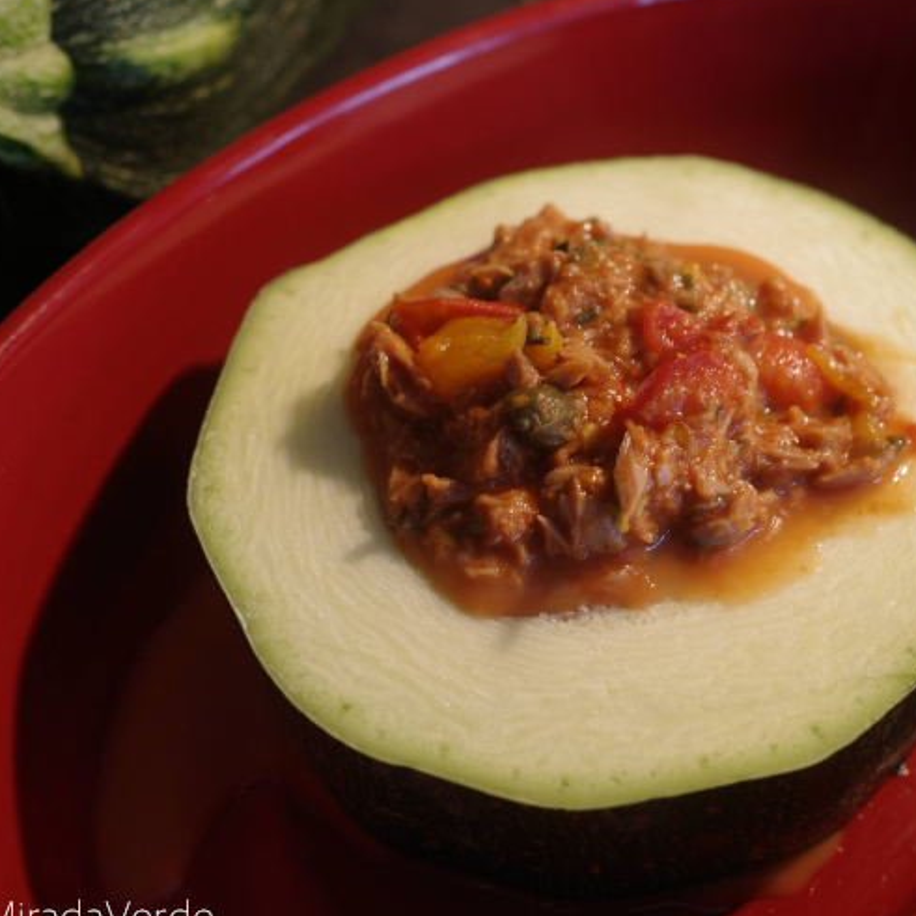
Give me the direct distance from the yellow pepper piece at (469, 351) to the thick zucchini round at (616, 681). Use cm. 4 cm.
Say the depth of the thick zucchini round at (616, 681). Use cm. 19 cm.
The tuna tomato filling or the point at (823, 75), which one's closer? The tuna tomato filling.
